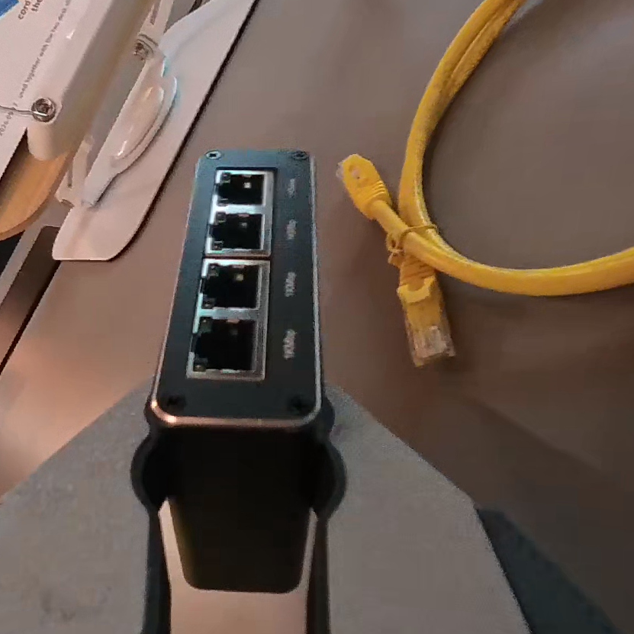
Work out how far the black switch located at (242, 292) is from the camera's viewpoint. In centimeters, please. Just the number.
12.0
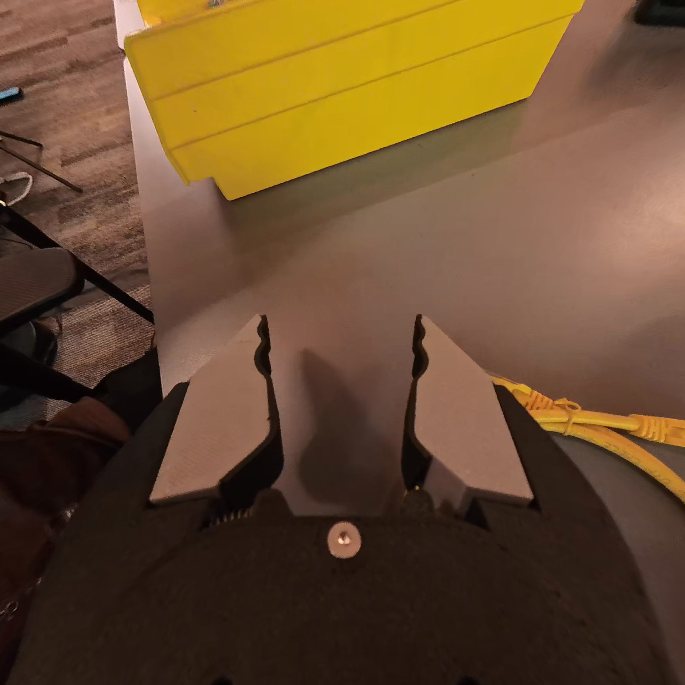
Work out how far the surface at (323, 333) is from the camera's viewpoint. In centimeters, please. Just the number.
17.9
